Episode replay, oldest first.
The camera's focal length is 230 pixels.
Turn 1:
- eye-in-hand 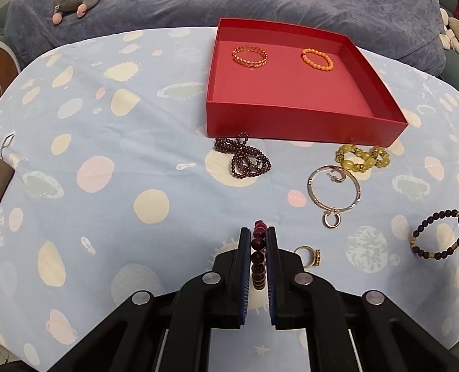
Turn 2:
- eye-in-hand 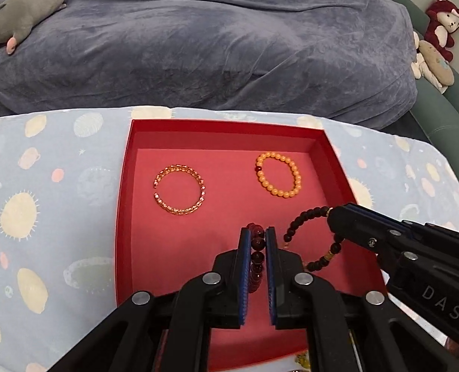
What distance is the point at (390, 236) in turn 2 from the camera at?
The point at (390, 236) in turn 2 sits 9 centimetres from the camera.
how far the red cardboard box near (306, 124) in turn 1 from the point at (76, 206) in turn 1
Measured point to point, the red cardboard box near (306, 124) in turn 1 and the point at (76, 206) in turn 1 are 25 centimetres apart.
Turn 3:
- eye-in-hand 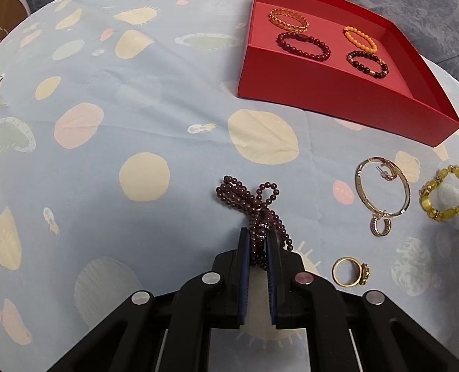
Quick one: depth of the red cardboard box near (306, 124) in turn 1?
The camera is separated from the red cardboard box near (306, 124) in turn 1 by 23 centimetres.
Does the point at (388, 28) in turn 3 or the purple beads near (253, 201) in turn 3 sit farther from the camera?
Comparing the point at (388, 28) in turn 3 with the purple beads near (253, 201) in turn 3, the object at greater depth is the point at (388, 28) in turn 3.
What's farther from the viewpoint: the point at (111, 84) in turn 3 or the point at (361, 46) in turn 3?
Between the point at (111, 84) in turn 3 and the point at (361, 46) in turn 3, the one lying at greater depth is the point at (361, 46) in turn 3.
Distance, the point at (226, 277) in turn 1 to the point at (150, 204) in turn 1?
The distance from the point at (226, 277) in turn 1 to the point at (150, 204) in turn 1 is 14 centimetres.
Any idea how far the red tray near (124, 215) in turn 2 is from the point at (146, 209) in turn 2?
A straight line from the red tray near (124, 215) in turn 2 to the point at (146, 209) in turn 2 would be 4 centimetres long.
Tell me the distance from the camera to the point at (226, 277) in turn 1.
The point at (226, 277) in turn 1 is at a depth of 9 centimetres.
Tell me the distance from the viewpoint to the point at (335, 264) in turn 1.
The point at (335, 264) in turn 1 is at a depth of 18 centimetres.
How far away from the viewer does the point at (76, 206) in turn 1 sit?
The camera sees the point at (76, 206) in turn 1 at a depth of 20 centimetres.
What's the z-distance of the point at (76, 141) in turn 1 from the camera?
Seen from the camera, the point at (76, 141) in turn 1 lies at a depth of 24 centimetres.
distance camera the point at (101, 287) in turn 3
The point at (101, 287) in turn 3 lies at roughly 11 centimetres from the camera.
